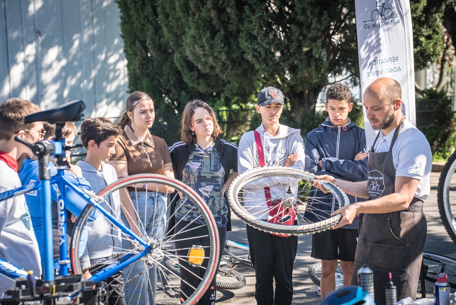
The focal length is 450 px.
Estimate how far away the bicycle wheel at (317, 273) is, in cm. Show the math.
Edge pixels: (308, 274), (343, 274)
Physical size ≈ 36.9 cm
Apparent size = 343 - 308 = 35 px
Depth = focal length * physical size / apparent size = 450 * 36.9 / 35 = 474.4 cm
